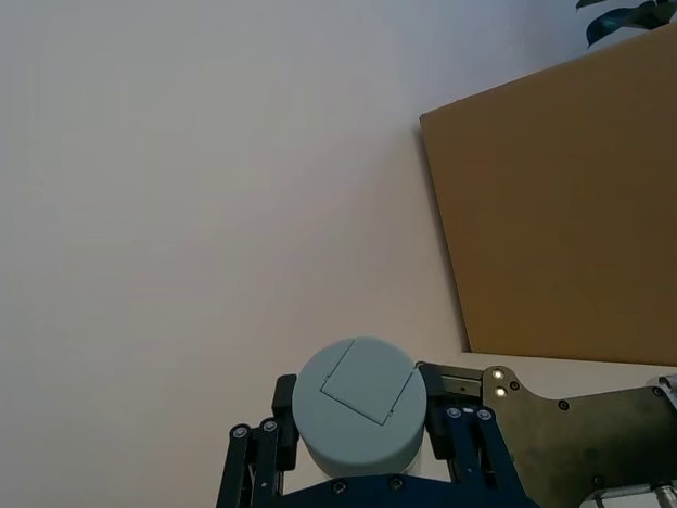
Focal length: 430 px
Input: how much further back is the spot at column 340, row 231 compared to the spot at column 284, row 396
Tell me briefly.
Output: 520 mm.
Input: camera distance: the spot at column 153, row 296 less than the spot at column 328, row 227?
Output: yes
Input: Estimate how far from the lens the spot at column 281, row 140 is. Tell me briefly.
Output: Around 623 mm.
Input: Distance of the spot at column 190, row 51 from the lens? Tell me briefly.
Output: Roughly 525 mm from the viewpoint.
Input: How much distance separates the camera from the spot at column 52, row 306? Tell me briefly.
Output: About 402 mm from the camera.
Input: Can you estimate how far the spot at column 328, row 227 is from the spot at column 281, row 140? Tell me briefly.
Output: That's roughly 152 mm.
